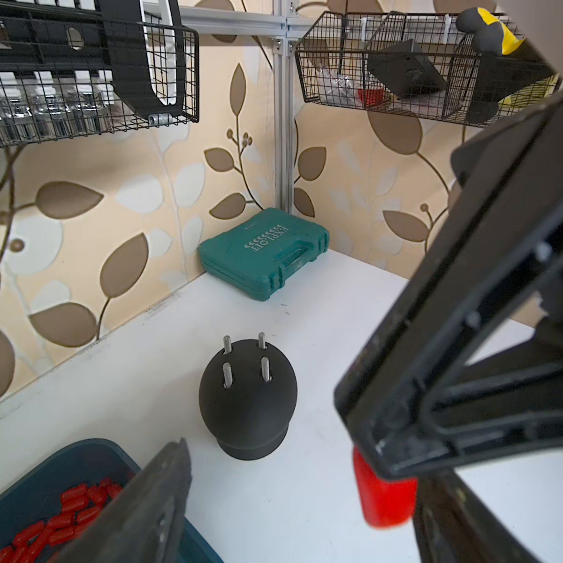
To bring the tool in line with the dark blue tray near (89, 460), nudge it left.
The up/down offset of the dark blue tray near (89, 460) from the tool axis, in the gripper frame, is 229 millimeters down.
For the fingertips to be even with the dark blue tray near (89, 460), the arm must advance 159 millimeters.
